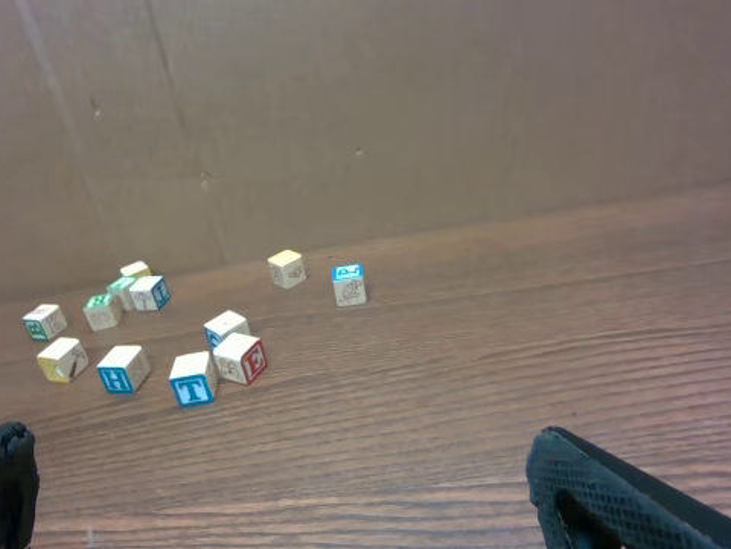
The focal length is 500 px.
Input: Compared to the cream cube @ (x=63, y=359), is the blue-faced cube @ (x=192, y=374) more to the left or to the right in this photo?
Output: right
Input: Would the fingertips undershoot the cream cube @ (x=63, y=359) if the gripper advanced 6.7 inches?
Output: Yes
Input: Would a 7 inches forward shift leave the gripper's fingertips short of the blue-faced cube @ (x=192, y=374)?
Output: Yes
